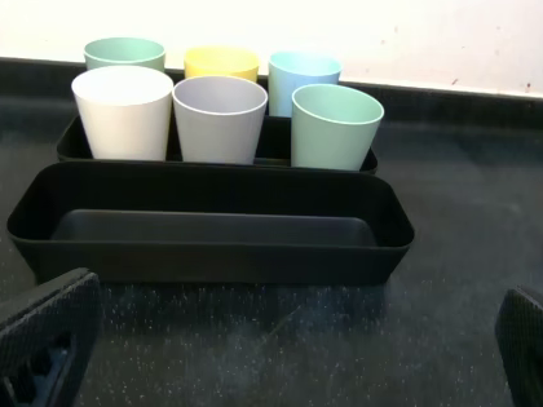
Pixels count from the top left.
Query: Looking across the image horizontally, which side of the gripper fingers is the yellow cup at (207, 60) on?
Result: left
Query: Which sideways direction is away from the tray at (141, 221) for the gripper, left or right?
Result: right
Query: On screen, must the yellow cup move down or up to reach the tray at (141, 221)?
Result: down
